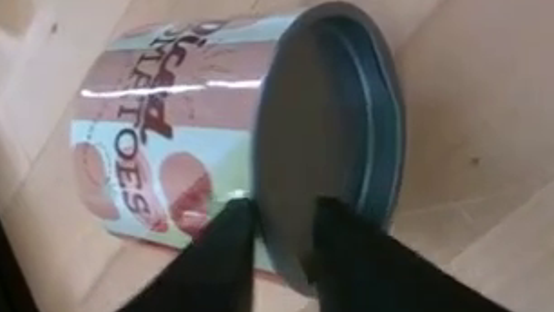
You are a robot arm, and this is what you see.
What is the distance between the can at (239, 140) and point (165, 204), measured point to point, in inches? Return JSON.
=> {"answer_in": 1.0}
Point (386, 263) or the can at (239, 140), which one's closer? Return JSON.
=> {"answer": "point (386, 263)"}
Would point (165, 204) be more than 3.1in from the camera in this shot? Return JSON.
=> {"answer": true}
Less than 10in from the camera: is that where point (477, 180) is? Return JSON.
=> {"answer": true}
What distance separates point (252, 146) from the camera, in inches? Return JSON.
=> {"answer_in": 4.1}
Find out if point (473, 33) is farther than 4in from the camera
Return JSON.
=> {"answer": true}
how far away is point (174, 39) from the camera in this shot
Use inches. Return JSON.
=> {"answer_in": 5.0}
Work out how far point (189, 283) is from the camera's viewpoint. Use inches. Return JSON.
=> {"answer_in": 2.8}
